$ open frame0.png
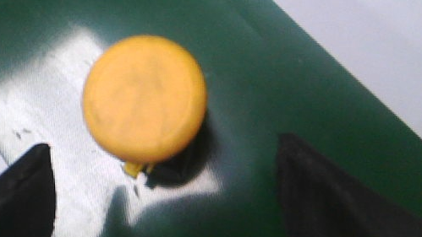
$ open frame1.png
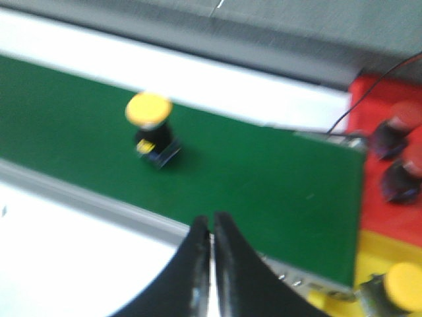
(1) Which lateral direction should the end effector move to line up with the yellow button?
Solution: left
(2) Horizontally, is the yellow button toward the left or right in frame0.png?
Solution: left
